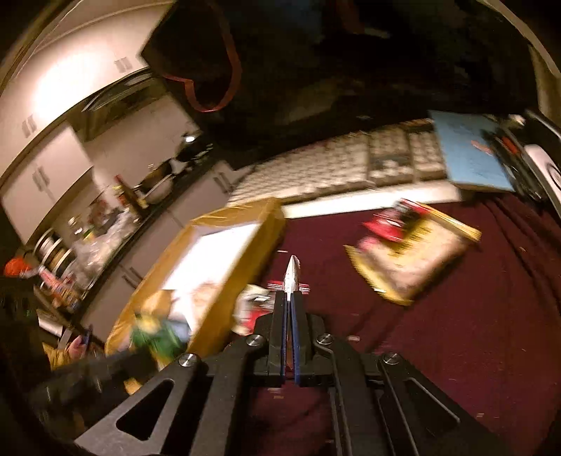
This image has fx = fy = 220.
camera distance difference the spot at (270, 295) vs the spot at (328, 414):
9 cm
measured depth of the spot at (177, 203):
105 cm
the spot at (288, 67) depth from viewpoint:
28 cm
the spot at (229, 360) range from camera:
7 cm
